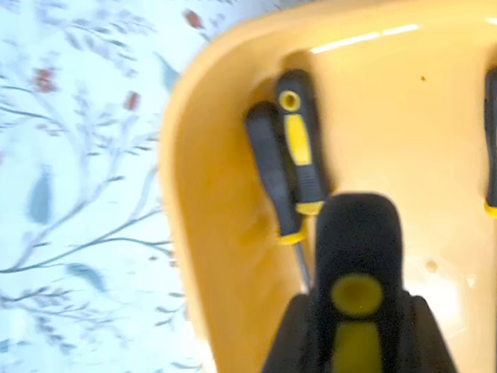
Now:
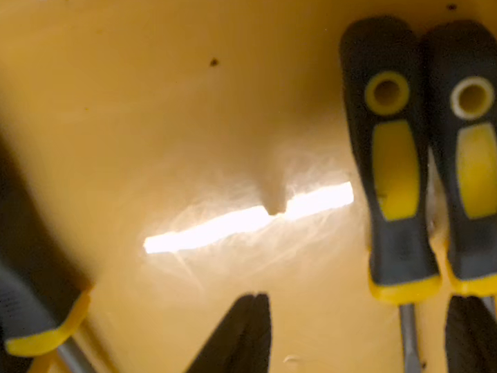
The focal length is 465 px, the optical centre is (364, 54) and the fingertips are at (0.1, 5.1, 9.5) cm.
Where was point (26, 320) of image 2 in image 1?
[311, 193]
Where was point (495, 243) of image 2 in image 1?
out of view
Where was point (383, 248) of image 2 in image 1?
[496, 183]
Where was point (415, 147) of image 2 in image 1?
out of view
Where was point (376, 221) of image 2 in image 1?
[494, 166]
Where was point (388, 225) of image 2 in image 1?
out of view
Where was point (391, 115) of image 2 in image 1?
out of view
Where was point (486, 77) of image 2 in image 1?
out of view
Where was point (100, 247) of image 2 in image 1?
[348, 164]
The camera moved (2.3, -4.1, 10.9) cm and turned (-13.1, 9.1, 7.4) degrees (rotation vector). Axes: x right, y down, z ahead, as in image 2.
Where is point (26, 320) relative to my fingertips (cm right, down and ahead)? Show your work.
Match in image 1: (311, 193)
Lens distortion: small
With the camera's turn undone = (311, 193) rotated by (13.1, -9.1, -7.4) degrees = (250, 95)
Parallax in y = 95 - 320 = -225 px
Pixels from centre = 95 - 54 = 41 px
Depth = (focal length · move down - pixels from centre · move ahead) / parallax = (465 · (-4.1) - 41 · 10.9) / (-225) = (-1906.5 - 446.9) / (-225) = -2353.4 / (-225) = 10.5 cm
Right of the camera ≈ -7.6 cm
Down from the camera ≈ 5.6 cm
From the fingertips = (right, down, depth) - fingertips = (-7.6, 5.6, 10.5) - (0.1, 5.1, 9.5) = (-7.7, 0.5, 1.0) cm
Would closing now pinch that exact spot? no
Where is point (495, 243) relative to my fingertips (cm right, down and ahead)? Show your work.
Match in image 1: out of view, so can't triangulate
Estimated depth ≈ 10.5 cm
Right of the camera ≈ 3.0 cm
Down from the camera ≈ 4.0 cm
From the fingertips = (right, down, depth) - fingertips = (3.0, 4.0, 10.5) - (0.1, 5.1, 9.5) = (2.9, -1.1, 1.0) cm
Would closing now pinch that exact spot? maybe
